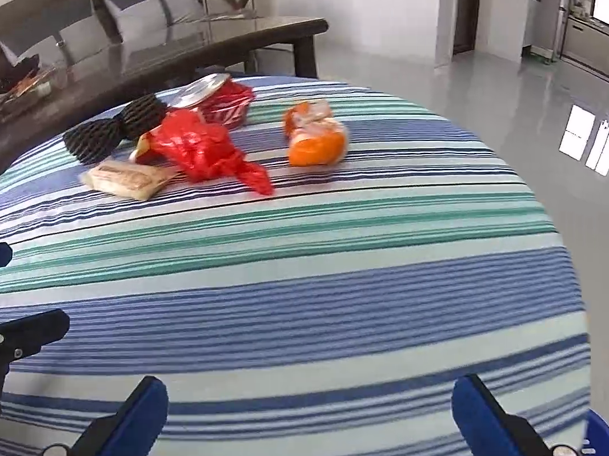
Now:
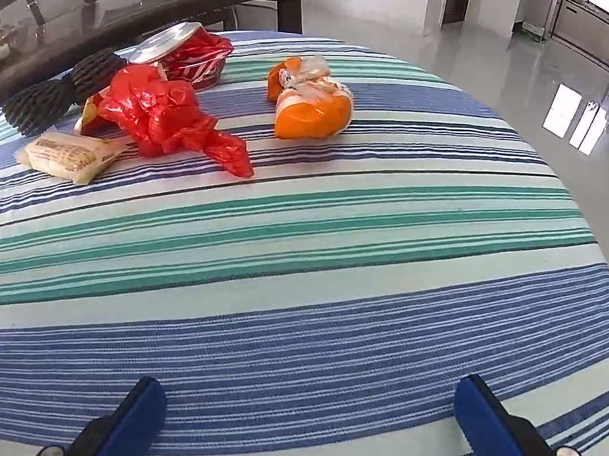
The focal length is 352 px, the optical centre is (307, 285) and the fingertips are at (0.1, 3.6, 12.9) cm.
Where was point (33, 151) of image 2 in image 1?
[96, 175]
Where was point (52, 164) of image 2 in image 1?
[115, 185]
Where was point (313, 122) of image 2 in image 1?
[317, 153]
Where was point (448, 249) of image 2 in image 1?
[420, 239]
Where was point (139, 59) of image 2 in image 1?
[179, 104]
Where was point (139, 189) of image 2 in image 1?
[187, 204]
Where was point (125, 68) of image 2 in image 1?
[171, 112]
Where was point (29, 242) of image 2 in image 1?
[97, 242]
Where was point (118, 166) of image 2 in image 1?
[170, 188]
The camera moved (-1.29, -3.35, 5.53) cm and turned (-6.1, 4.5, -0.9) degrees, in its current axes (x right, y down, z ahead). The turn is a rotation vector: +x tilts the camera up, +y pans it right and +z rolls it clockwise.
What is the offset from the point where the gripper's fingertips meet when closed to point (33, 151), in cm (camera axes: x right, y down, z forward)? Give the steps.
In image 1: (96, 175)
Lens distortion: too large to triangulate
Depth ≈ 17.7 cm
Right of the camera ≈ -19.3 cm
Down from the camera ≈ -9.4 cm
Offset = (right, down, depth) - fingertips = (-19.3, -9.4, 17.7) - (0.1, 3.6, 12.9) = (-19.4, -13.0, 4.8) cm
Would closing now pinch that exact spot? no
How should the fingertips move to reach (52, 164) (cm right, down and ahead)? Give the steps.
In image 1: (115, 185)
Lens distortion: too large to triangulate
Depth ≈ 17.4 cm
Right of the camera ≈ -16.6 cm
Down from the camera ≈ -7.9 cm
Offset = (right, down, depth) - fingertips = (-16.6, -7.9, 17.4) - (0.1, 3.6, 12.9) = (-16.7, -11.5, 4.5) cm
Would closing now pinch that exact spot? no
